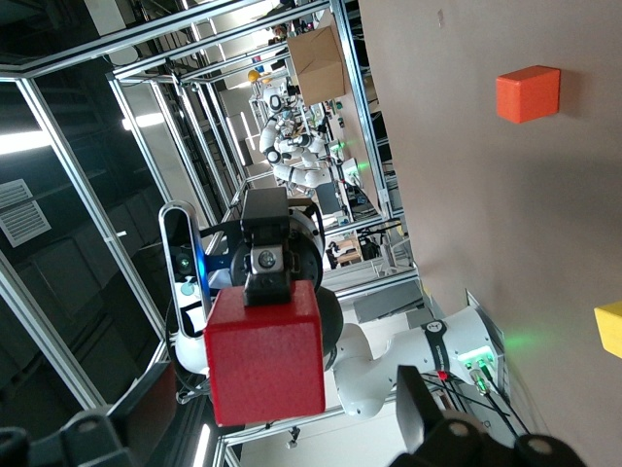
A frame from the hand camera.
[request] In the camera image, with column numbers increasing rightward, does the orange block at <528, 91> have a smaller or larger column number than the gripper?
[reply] larger
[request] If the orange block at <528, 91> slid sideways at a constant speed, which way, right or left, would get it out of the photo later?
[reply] left
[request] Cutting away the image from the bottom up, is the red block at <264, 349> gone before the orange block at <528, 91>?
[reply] yes
